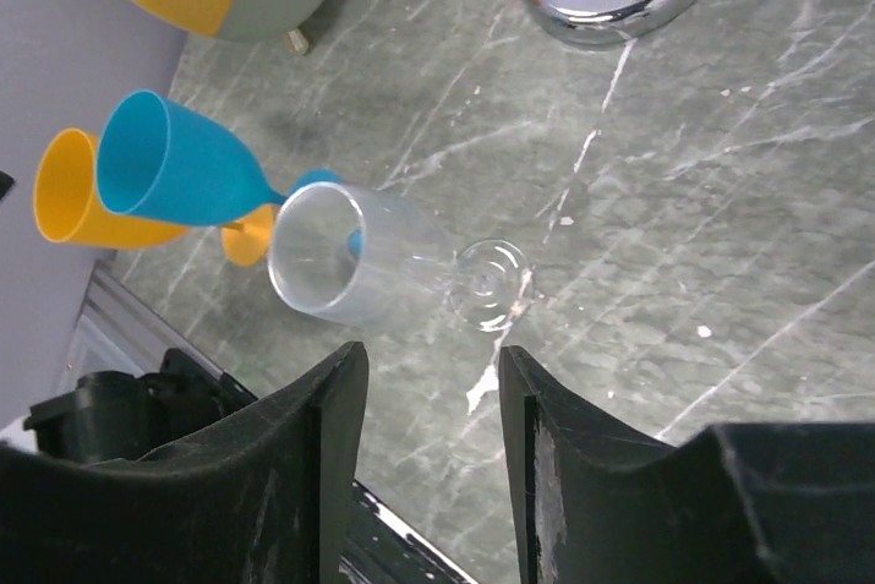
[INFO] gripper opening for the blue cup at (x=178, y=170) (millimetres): 73
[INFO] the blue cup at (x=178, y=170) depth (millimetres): 326
